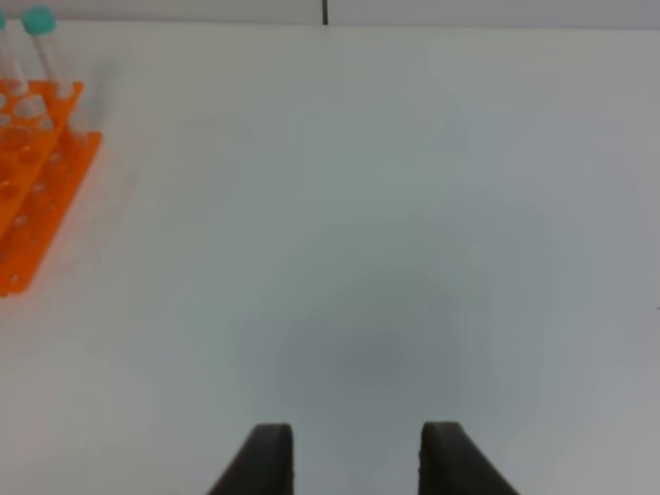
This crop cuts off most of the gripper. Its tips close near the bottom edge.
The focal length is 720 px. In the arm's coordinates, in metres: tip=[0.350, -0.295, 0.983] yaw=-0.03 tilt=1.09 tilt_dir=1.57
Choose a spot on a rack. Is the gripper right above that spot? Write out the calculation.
Rack: pixel (1, 179)
Where the gripper would land: below the picture
Offset right in the picture ~ -0.217 m
Offset up in the picture ~ 0.290 m
Picture right, in the arm's axes = (cos(yaw), sin(yaw)) = (cos(-0.03), sin(-0.03)) = (1.000, -0.030)
Picture up, in the arm's axes = (-sin(yaw), cos(yaw)) = (0.030, 1.000)
Move = offset right * picture right + offset up * picture up = -0.217 * (1.000, -0.030) + 0.290 * (0.030, 1.000) = (-0.208, 0.297) m
New position = tip + move = (0.350, -0.295) + (-0.208, 0.297) = (0.142, 0.002) m
Distance to move = sqrt((-0.208)**2 + 0.297**2) = 0.363 m
Lined up (within 0.02 m)? 0.363 >= 0.02, so no
